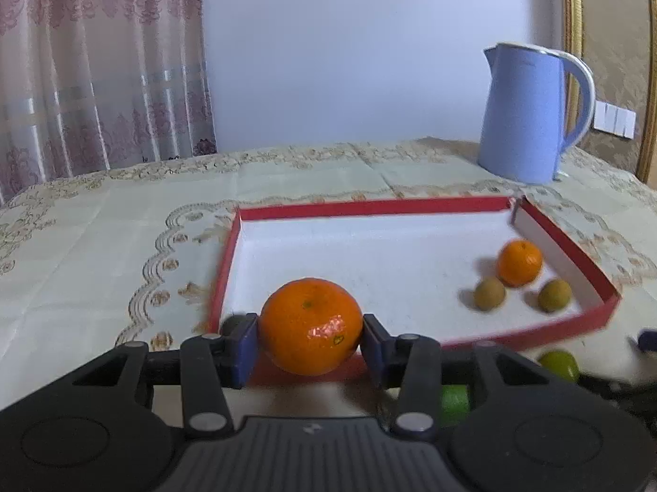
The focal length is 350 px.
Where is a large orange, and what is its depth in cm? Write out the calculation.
Pixel: (310, 323)
Endpoints: (270, 356), (350, 295)
Apparent span = √((350 − 270)² + (356 − 295)²) = 101 px
True span ≈ 4.1 cm
Distance from the camera = focal length × true span ÷ apparent span = 350 × 4.1 ÷ 101 = 14.2 cm
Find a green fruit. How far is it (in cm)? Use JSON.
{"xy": [556, 361], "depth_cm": 16.6}
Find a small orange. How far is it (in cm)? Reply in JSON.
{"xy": [520, 261], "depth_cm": 26.1}
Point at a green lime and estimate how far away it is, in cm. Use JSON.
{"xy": [454, 406], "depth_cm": 15.1}
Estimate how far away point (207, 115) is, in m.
1.260
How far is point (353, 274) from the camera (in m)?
0.298
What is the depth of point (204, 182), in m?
0.498
